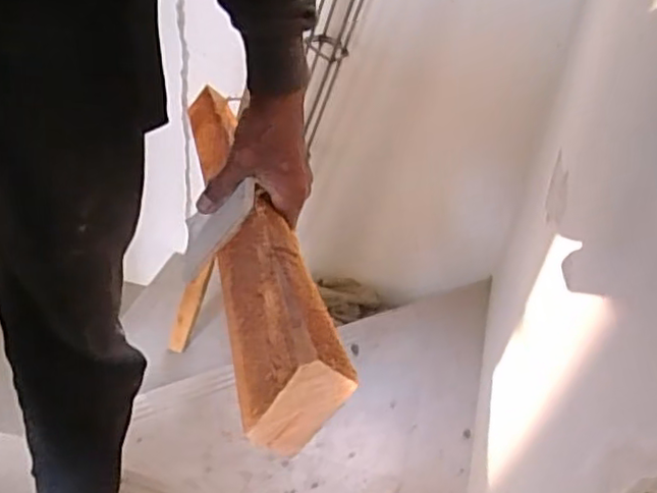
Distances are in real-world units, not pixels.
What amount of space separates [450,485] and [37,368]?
0.793m

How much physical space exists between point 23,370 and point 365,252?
999mm

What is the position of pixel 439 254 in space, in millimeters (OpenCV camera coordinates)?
(268, 18, 1571)

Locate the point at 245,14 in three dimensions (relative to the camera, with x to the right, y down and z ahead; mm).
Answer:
(-66, -185, 525)

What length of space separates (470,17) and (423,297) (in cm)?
63.7

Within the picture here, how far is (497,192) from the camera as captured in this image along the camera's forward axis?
4.873ft

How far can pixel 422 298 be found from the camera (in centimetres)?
156.5

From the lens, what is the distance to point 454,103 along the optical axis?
4.701ft

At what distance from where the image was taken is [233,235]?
1.724 ft

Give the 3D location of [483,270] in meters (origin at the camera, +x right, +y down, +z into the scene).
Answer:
(0.377, 0.058, 1.584)

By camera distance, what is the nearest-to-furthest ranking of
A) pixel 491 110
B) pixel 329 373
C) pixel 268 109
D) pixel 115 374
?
1. pixel 329 373
2. pixel 268 109
3. pixel 115 374
4. pixel 491 110

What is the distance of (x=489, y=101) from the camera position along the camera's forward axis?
4.555 ft

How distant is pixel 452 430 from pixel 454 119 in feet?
2.201

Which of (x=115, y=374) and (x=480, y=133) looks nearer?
(x=115, y=374)

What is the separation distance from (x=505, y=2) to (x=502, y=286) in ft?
1.982

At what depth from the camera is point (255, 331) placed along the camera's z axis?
15.42 inches

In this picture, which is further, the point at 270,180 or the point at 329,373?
the point at 270,180

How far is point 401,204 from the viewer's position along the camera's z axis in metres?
1.590

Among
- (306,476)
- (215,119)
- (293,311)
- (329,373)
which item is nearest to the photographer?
(329,373)

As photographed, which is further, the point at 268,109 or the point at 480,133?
the point at 480,133

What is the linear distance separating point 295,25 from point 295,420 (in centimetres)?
31.7

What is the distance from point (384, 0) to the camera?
138.1cm

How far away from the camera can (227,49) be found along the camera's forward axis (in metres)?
1.170
